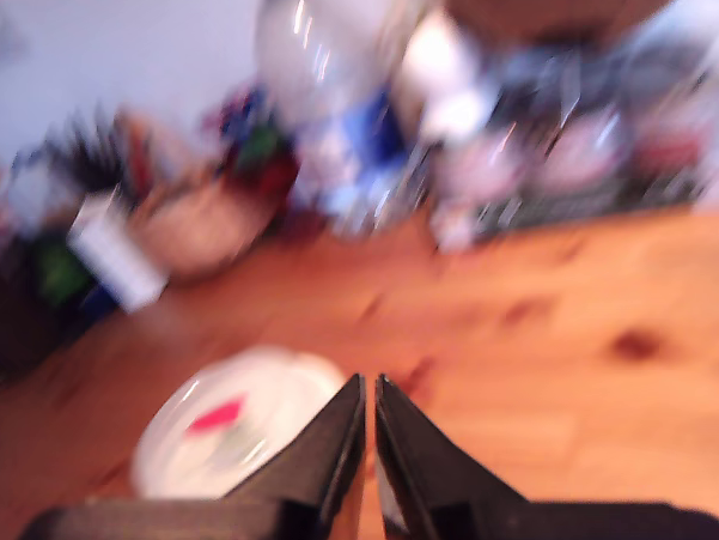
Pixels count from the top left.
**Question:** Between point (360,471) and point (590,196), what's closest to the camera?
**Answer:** point (360,471)

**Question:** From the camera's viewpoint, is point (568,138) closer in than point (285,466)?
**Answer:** no

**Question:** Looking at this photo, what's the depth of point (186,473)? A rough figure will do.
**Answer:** 51 centimeters

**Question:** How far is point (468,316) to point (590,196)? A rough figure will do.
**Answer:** 18 centimeters

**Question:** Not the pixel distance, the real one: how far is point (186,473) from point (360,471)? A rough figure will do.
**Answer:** 45 centimeters

